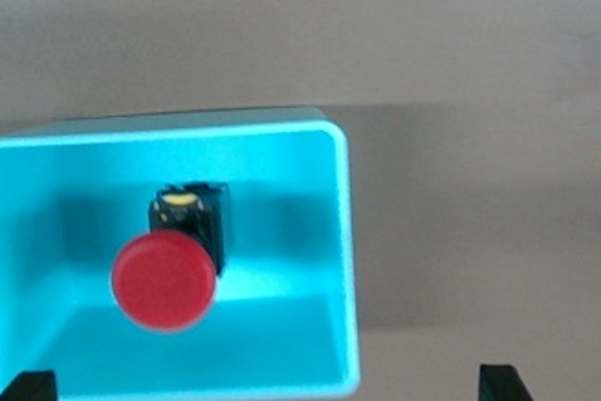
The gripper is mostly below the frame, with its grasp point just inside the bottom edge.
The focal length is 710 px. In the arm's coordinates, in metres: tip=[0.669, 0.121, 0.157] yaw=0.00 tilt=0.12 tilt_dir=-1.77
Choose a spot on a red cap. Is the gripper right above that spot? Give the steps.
Red cap: pixel (162, 279)
Going straight down, the gripper lands at: (303, 177)
Offset right in the image ≈ -0.047 m
Offset up in the image ≈ -0.014 m
Image right, in the arm's axes = (cos(yaw), sin(yaw)) = (cos(0.00), sin(0.00)) = (1.000, 0.000)
Image up, in the arm's axes = (-sin(yaw), cos(yaw)) = (0.000, 1.000)
Move = offset right * image right + offset up * image up = -0.047 * (1.000, 0.000) + (-0.014) * (0.000, 1.000) = (-0.047, -0.014) m
Target = tip + move = (0.669, 0.121) + (-0.047, -0.014) = (0.622, 0.107) m
Length of the move = sqrt((-0.047)^2 + (-0.014)^2) = 0.049 m
Lined up (within 0.02 m)? 0.049 >= 0.02, so no
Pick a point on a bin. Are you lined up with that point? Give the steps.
Bin: pixel (339, 257)
Going straight down, the gripper lands at: (303, 177)
Offset right in the image ≈ 0.017 m
Offset up in the image ≈ -0.012 m
Image right, in the arm's axes = (cos(yaw), sin(yaw)) = (cos(0.00), sin(0.00)) = (1.000, 0.000)
Image up, in the arm's axes = (-sin(yaw), cos(yaw)) = (0.000, 1.000)
Move = offset right * image right + offset up * image up = 0.017 * (1.000, 0.000) + (-0.012) * (0.000, 1.000) = (0.017, -0.012) m
Target = tip + move = (0.669, 0.121) + (0.017, -0.012) = (0.686, 0.109) m
Length of the move = sqrt(0.017^2 + (-0.012)^2) = 0.021 m
Lined up (within 0.02 m)? 0.021 >= 0.02, so no
